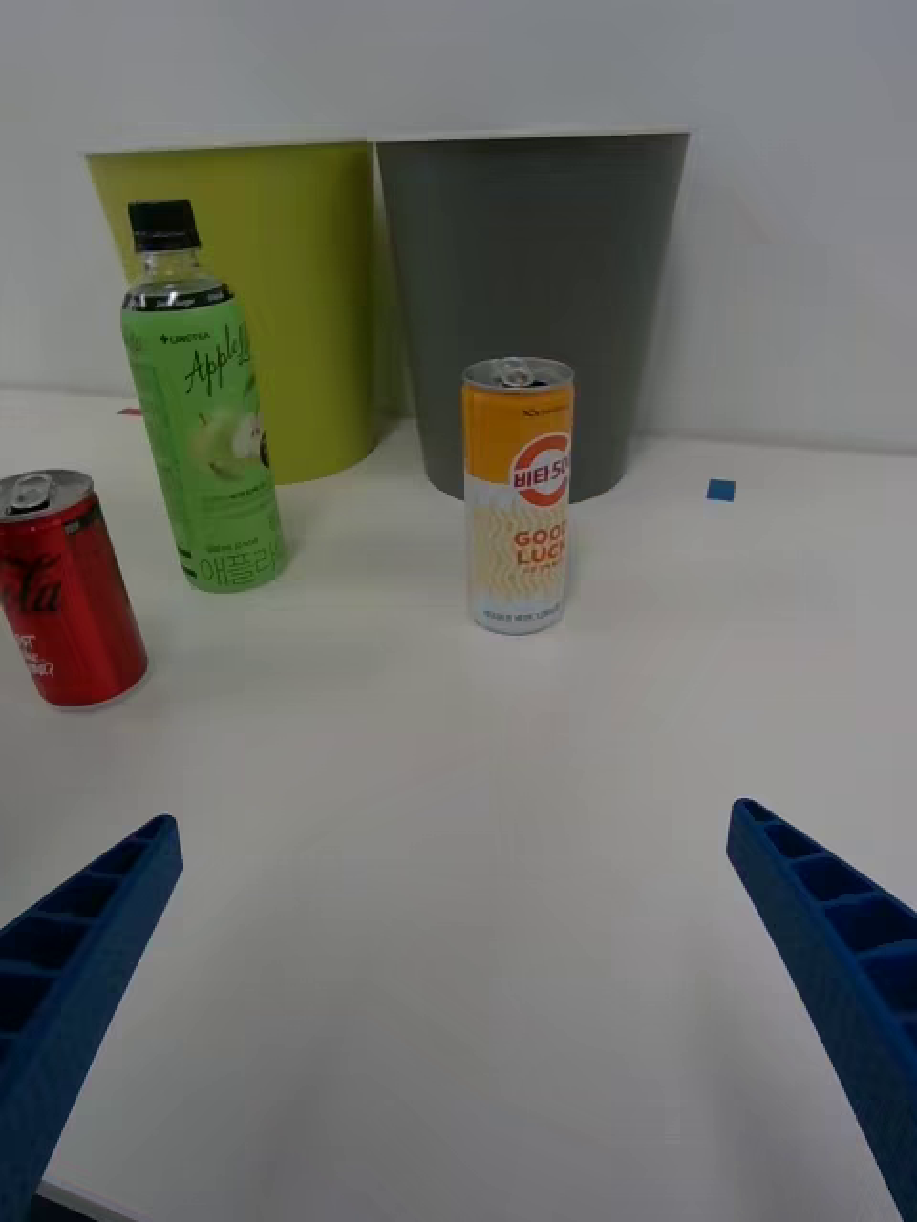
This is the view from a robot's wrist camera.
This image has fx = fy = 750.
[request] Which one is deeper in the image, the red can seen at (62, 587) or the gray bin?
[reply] The gray bin.
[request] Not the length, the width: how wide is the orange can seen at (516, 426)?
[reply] 5.1 centimetres.
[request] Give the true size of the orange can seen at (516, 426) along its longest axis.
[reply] 13.9 centimetres.
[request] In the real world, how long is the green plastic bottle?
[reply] 20.4 centimetres.
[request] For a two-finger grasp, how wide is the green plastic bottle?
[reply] 6.1 centimetres.
